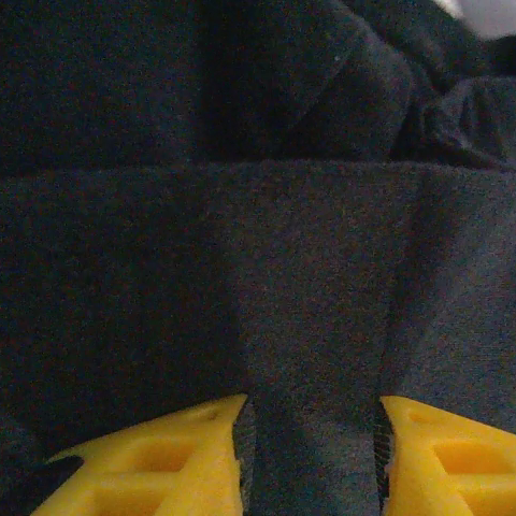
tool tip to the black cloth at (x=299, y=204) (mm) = 47
